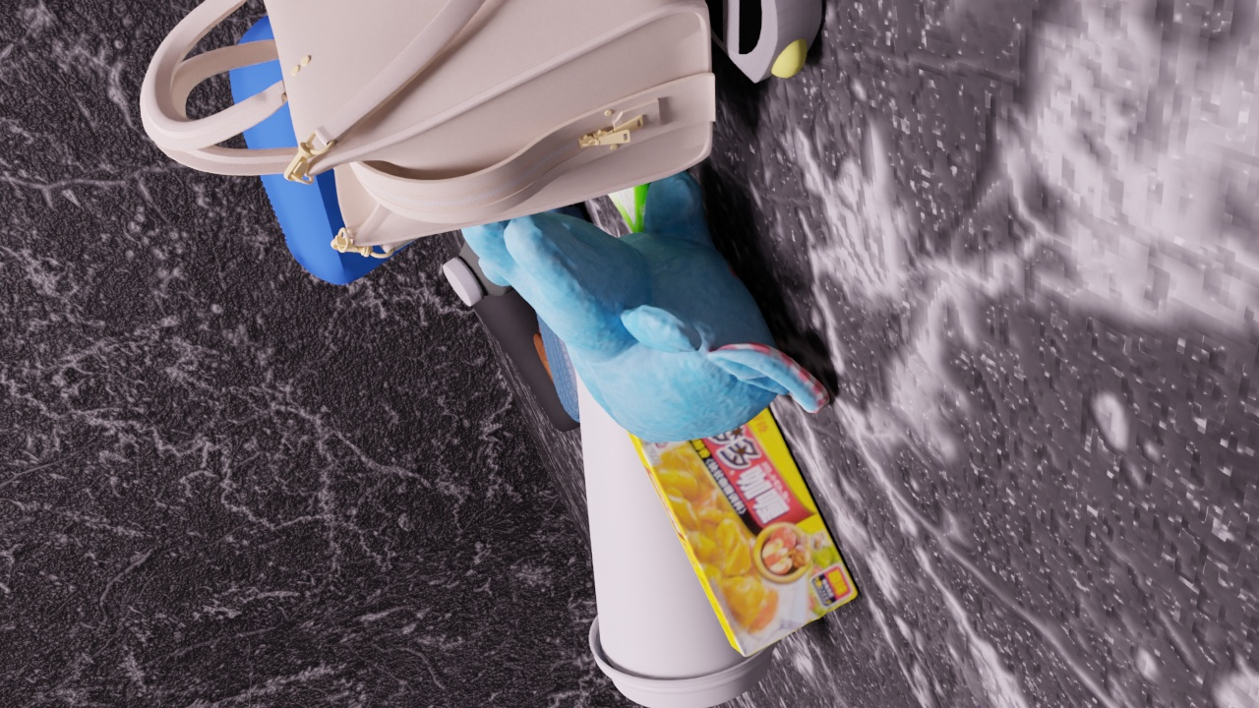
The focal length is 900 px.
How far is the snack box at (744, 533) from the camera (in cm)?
50.8
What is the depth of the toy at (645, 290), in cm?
42.6
